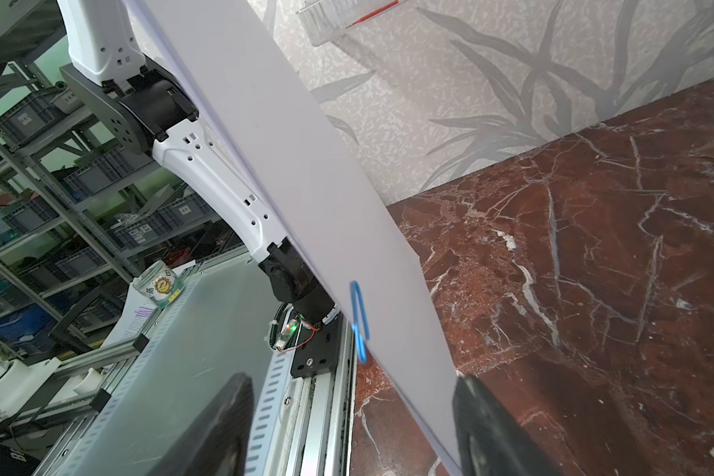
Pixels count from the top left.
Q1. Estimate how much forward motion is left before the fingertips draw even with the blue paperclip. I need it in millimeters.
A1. 51

